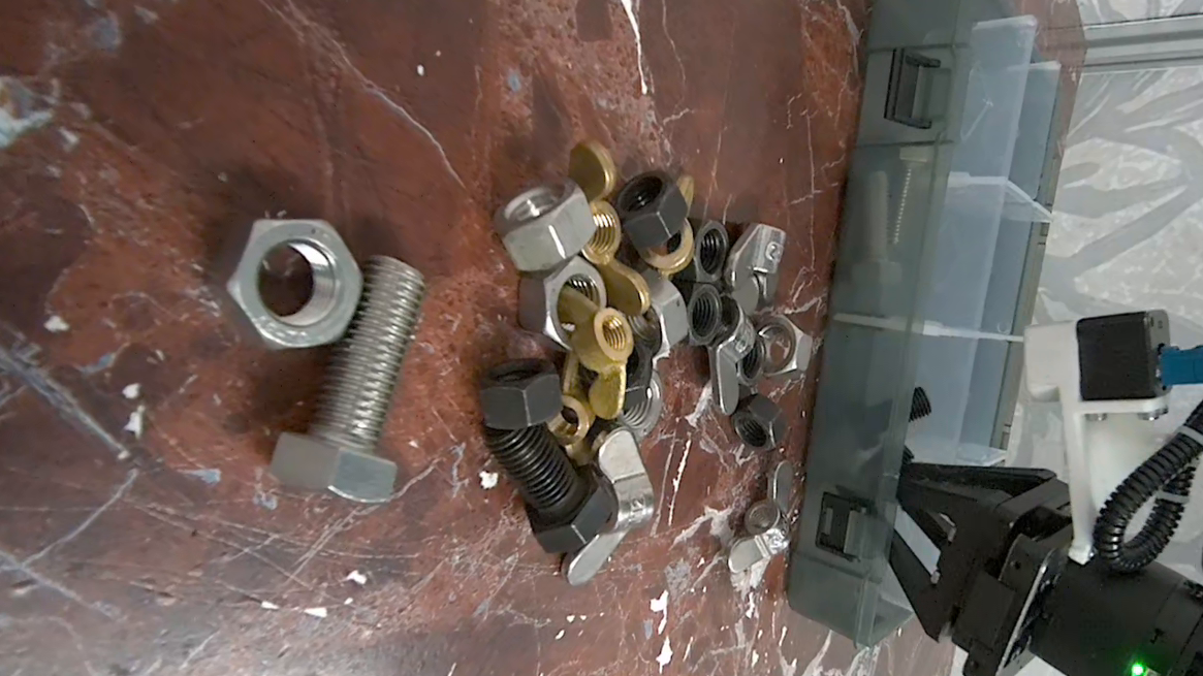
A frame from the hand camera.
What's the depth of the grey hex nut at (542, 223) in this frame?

About 6.8 inches

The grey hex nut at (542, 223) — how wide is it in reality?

About 0.9 inches

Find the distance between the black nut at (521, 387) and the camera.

About 7.1 inches

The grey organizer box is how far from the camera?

About 12.0 inches

